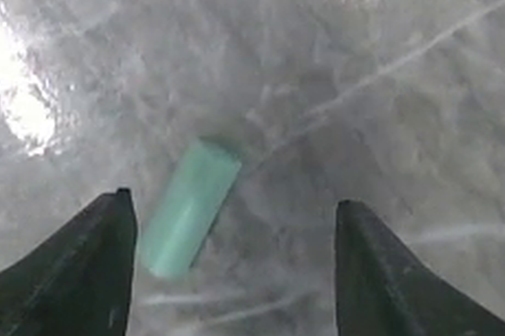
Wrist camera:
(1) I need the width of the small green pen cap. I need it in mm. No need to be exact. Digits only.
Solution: 14
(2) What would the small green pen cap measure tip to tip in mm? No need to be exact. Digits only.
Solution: 35
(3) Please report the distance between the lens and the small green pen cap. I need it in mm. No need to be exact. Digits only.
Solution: 193
